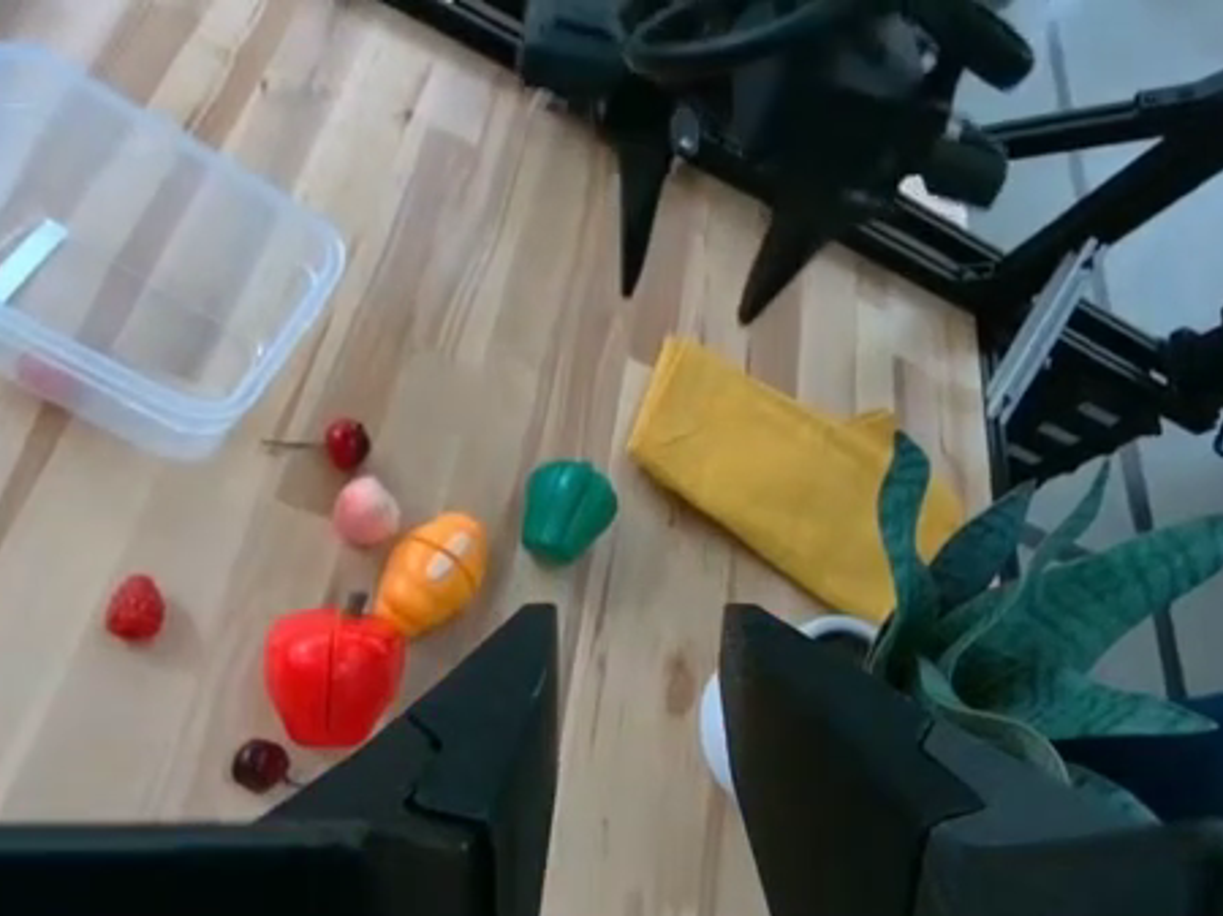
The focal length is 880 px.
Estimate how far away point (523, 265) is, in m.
0.56
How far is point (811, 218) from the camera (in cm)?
33.9
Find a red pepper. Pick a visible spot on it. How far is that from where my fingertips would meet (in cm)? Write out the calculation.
Where the fingertips would meet: pixel (655, 650), depth ≈ 11.0 cm
Red pepper: pixel (335, 650), depth ≈ 36.2 cm
Ahead = object depth - fingertip depth = 36.2 - 11.0 = 25.2 cm
Right of the fingertips ≈ -10.8 cm
Down from the fingertips ≈ 4.4 cm
Straight-line distance = √(ahead² + right² + down²) = √(25.2² + (-10.8)² + 4.4²) = 27.8 cm
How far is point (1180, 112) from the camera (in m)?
0.58
